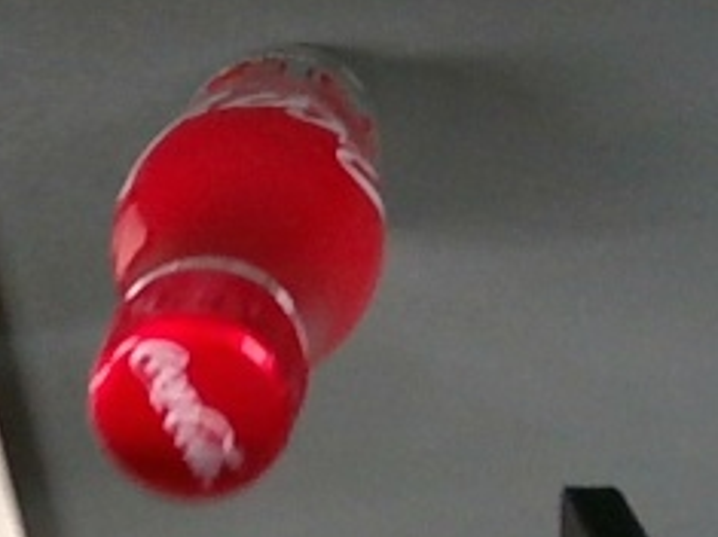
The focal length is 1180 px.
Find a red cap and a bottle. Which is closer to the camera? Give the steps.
Red cap: at (203, 367), depth ≈ 15.2 cm
Bottle: at (249, 212), depth ≈ 19.2 cm
Comparison: 15.2 < 19.2
Closer: red cap
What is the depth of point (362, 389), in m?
0.337
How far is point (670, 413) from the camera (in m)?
0.334
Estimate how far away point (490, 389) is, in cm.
33.6
